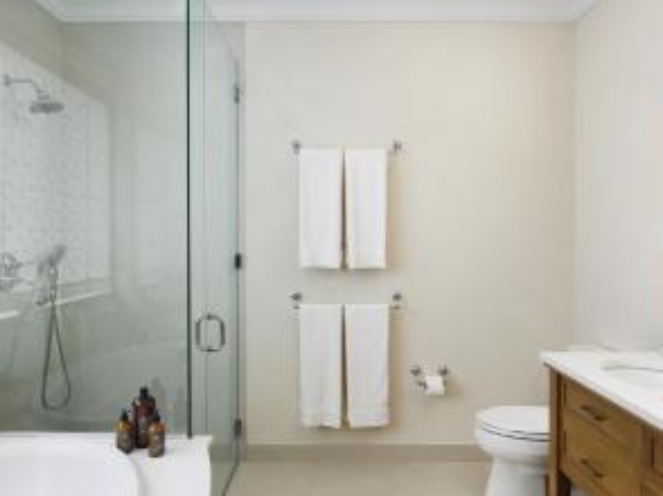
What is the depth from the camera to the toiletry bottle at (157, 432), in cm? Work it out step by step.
Opposite edges: (156, 412), (155, 458)
True size across the line of sight ≈ 14.8 cm
Size in pixels = sqrt((156 - 155)^2 + (458 - 412)^2) = 46 px
Focal length ≈ 510 px
Distance from the camera = focal length * true size / size in pixels = 510 * 14.8 / 46 = 164.1 cm
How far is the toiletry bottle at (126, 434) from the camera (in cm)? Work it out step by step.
Opposite edges: (125, 409), (124, 453)
True size across the line of sight ≈ 14.7 cm
Size in pixels = sqrt((125 - 124)^2 + (453 - 409)^2) = 44 px
Distance from the camera = focal length * true size / size in pixels = 510 * 14.7 / 44 = 170.4 cm
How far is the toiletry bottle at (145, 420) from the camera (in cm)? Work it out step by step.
Opposite edges: (144, 386), (145, 448)
True size across the line of sight ≈ 20.9 cm
Size in pixels = sqrt((145 - 144)^2 + (448 - 386)^2) = 62 px
Distance from the camera = focal length * true size / size in pixels = 510 * 20.9 / 62 = 171.9 cm
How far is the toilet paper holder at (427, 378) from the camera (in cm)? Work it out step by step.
Opposite edges: (409, 372), (449, 372)
True size across the line of sight ≈ 21.5 cm
Size in pixels = 449 - 409 = 40 px
Distance from the camera = focal length * true size / size in pixels = 510 * 21.5 / 40 = 274.1 cm
